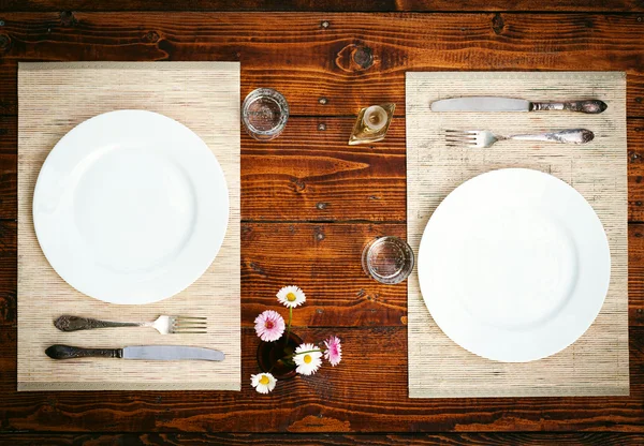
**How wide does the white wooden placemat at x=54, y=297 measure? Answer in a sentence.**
My estimate is 30.5cm.

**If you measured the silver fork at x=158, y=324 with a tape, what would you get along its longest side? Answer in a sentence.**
I'd say 21.0cm.

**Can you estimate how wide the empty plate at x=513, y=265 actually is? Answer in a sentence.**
I'd estimate 26.1cm.

